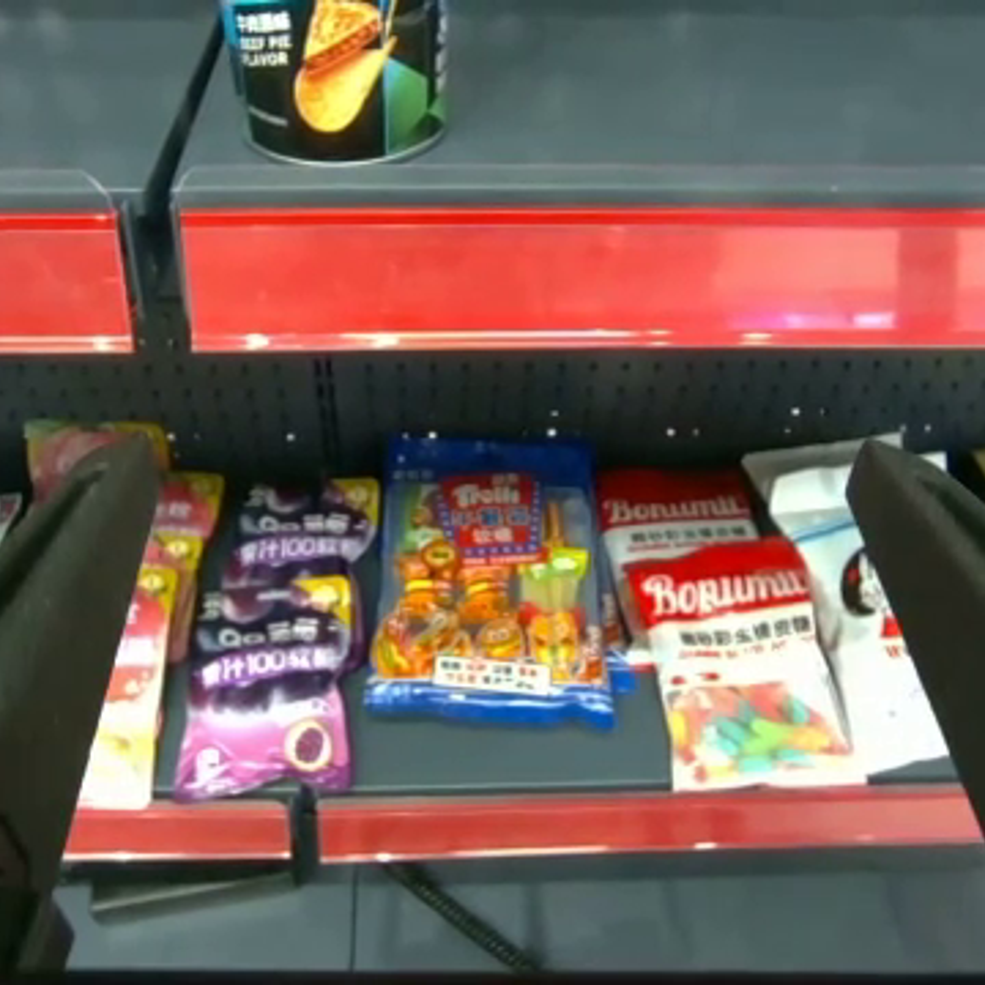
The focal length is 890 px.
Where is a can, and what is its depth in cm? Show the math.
Pixel: (337, 58)
Endpoints: (236, 82), (444, 82)
Span in pixels = 444 - 236 = 208 px
True span ~ 6.1 cm
Depth = focal length * true span / span in pixels = 890 * 6.1 / 208 = 26.1 cm
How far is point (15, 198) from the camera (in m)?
0.25
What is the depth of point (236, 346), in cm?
26.1
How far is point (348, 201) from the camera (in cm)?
25.0
